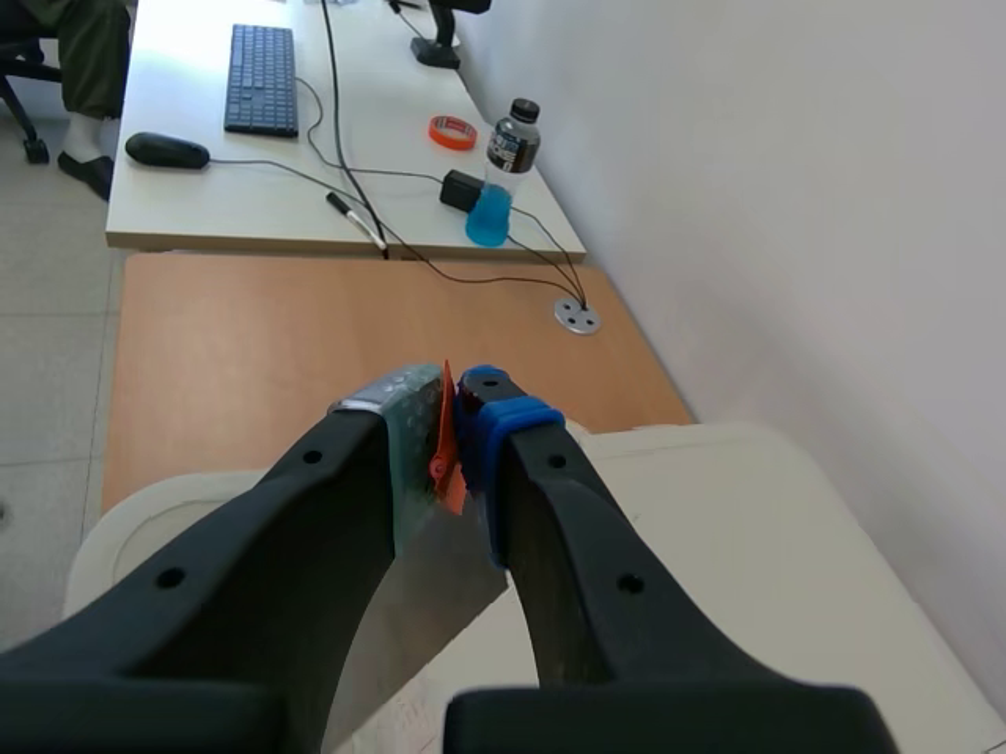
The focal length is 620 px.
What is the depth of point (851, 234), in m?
0.630
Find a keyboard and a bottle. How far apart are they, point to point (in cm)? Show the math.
Keyboard: pixel (263, 76), depth ≈ 107.7 cm
Bottle: pixel (511, 140), depth ≈ 83.9 cm
Offset across the image ≈ 48.7 cm
Depth offset = 107.7 − 83.9 = 23.8 cm
Total distance = √(offset across the image² + depth offset²) = √(48.7² + 23.8²) = 54.2 cm
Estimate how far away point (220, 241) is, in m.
0.806
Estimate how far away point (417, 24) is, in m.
1.466
